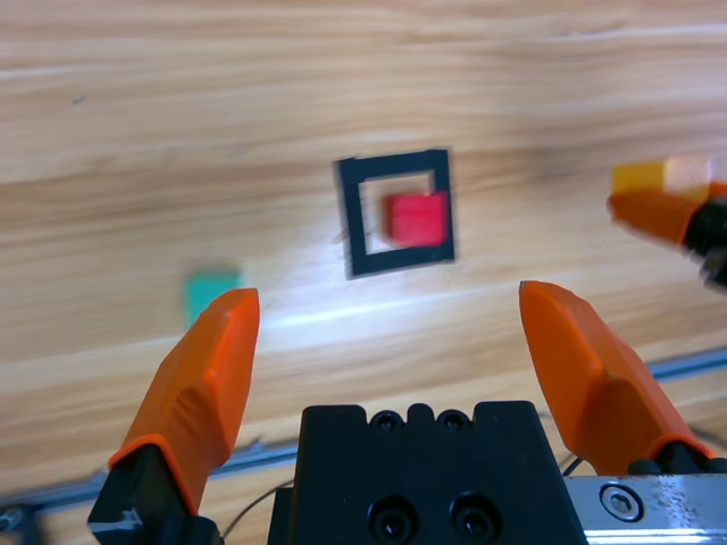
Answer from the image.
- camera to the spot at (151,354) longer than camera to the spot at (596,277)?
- no
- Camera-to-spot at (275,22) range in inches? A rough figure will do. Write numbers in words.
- fourteen inches
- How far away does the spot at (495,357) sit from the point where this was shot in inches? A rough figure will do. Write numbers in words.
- seventeen inches
